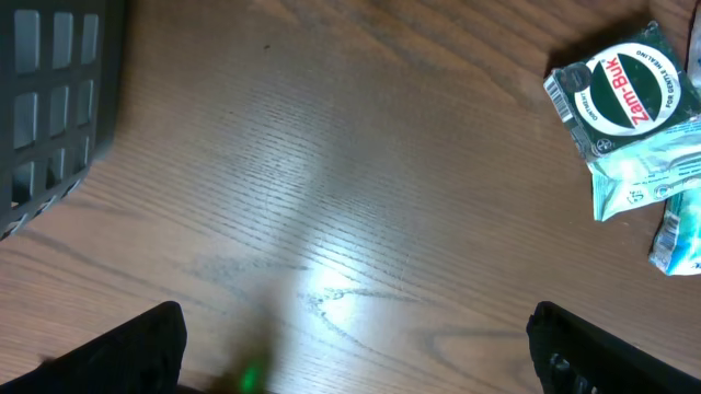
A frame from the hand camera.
I want to know how far the spot at pixel (512, 201) is from the camera.
[a] 7.8 inches [b] 10.9 inches
[b] 10.9 inches

Work out which of the spot at pixel (239, 169) and the spot at pixel (675, 326) is closer to the camera.
[a] the spot at pixel (675, 326) [b] the spot at pixel (239, 169)
[b] the spot at pixel (239, 169)

Distance of the spot at pixel (280, 254) from the lens?
[a] 3.0 inches [b] 6.0 inches [c] 11.8 inches
[c] 11.8 inches

what's the real distance the spot at pixel (257, 313) to the spot at pixel (512, 201)
[a] 13.9 inches [b] 9.5 inches
[b] 9.5 inches

